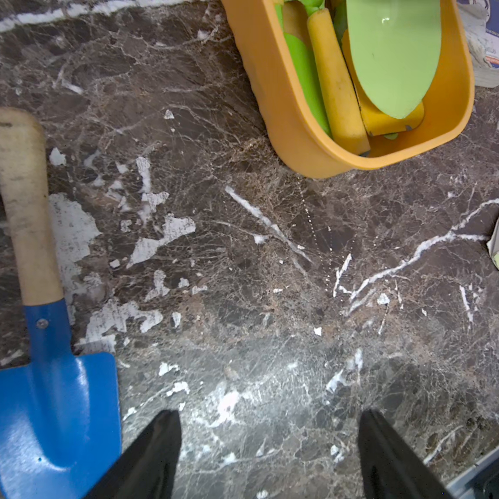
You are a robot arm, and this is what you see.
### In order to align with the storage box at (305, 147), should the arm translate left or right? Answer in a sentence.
From the hand's current position, the storage box at (305, 147) is to the right.

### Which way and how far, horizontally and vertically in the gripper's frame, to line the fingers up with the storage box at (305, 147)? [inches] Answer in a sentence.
Aligning the claw with the storage box at (305, 147) in the gripper's frame takes 0.9 in to the right and 2.5 in up.

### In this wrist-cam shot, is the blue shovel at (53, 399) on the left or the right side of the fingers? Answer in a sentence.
To bring the tool in line with the blue shovel at (53, 399), nudge it left.

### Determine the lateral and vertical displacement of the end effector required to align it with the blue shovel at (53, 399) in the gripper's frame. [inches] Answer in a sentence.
The sideways and vertical offset from the gripper's axis to the blue shovel at (53, 399) is 4.6 in to the left and 1.9 in down.

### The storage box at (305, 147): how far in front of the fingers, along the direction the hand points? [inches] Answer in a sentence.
The axial distance from the jaws to the storage box at (305, 147) is 5.2 in.

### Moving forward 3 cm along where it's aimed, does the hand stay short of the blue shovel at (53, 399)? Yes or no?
Yes.

